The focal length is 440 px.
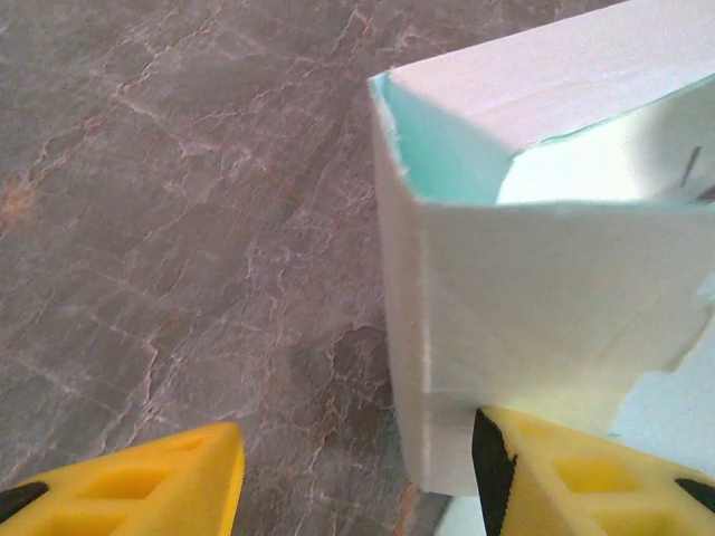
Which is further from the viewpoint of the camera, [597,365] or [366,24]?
[366,24]

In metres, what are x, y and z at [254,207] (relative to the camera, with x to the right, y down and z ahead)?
(-0.039, -0.025, 0.175)

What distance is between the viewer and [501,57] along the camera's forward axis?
0.296 ft

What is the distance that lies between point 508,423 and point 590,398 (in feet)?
0.062

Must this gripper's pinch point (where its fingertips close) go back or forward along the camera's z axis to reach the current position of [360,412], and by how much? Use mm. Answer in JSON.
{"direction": "forward", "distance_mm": 53}

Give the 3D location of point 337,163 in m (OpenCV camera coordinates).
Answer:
(-0.006, -0.047, 0.194)

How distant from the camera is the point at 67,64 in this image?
18.9 centimetres

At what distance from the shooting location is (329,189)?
187 millimetres

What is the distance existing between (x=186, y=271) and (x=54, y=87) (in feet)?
0.342

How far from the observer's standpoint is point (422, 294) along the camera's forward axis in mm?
67

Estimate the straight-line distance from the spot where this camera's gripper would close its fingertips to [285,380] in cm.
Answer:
5.8

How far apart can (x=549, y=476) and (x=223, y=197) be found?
14.8cm

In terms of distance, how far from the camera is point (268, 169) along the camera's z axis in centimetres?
18.5

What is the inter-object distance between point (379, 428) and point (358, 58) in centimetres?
18.5

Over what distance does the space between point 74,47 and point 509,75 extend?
0.654ft

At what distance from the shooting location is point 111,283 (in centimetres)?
14.9

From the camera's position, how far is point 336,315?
0.527 ft

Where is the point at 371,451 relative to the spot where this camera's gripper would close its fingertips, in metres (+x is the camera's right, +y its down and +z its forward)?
(0.005, 0.024, 0.048)

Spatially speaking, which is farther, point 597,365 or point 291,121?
point 291,121

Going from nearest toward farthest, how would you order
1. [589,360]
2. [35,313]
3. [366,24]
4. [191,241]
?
[589,360], [35,313], [191,241], [366,24]

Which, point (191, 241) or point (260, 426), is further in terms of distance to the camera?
point (191, 241)

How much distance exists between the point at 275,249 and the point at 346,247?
2.8cm

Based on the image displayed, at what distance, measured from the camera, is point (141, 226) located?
0.161 m

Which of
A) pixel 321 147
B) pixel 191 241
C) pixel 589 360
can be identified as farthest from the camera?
pixel 321 147

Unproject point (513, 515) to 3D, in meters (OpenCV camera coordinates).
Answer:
(0.027, 0.041, 0.072)

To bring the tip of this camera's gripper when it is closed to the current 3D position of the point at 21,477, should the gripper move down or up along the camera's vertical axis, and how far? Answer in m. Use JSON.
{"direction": "down", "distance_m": 0.022}

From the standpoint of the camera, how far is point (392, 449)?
14.3 centimetres
